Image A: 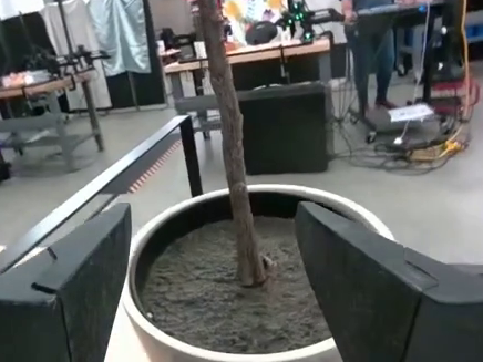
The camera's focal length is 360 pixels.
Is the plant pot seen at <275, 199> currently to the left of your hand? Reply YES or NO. NO.
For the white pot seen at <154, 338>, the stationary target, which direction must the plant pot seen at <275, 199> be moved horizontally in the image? left
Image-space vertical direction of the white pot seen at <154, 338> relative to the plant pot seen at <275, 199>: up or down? down
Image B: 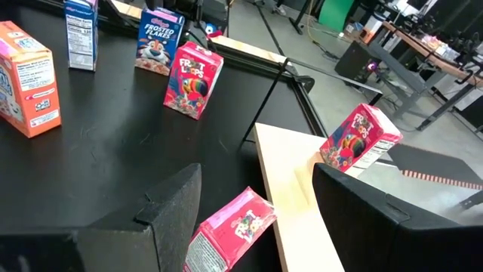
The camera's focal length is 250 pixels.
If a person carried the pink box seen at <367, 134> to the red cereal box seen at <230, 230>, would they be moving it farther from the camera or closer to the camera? closer
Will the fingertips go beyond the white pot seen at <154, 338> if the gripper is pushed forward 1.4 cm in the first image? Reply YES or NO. NO.
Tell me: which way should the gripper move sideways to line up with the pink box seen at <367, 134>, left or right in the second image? right
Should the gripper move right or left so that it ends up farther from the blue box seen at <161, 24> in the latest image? right
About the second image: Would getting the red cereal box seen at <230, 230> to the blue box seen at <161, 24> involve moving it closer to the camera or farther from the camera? farther
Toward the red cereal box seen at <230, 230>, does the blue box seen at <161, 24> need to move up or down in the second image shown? down
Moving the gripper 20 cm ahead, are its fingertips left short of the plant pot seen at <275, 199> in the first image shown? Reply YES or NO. NO.
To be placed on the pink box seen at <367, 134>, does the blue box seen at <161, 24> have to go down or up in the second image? down
